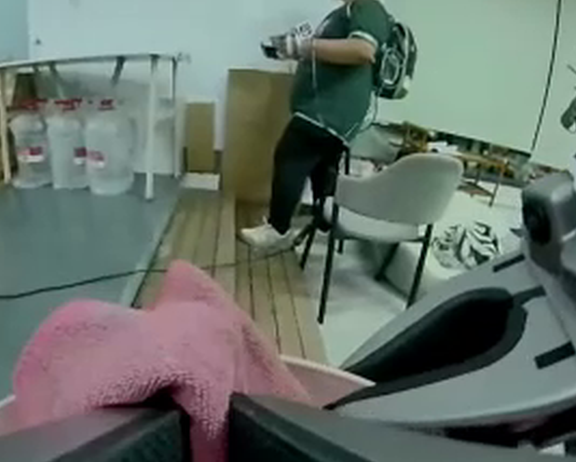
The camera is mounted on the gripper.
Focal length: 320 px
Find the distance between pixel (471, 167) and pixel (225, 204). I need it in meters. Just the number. 2.04
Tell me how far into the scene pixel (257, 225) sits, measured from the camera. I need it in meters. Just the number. 1.95
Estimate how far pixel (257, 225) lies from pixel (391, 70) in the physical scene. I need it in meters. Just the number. 1.13
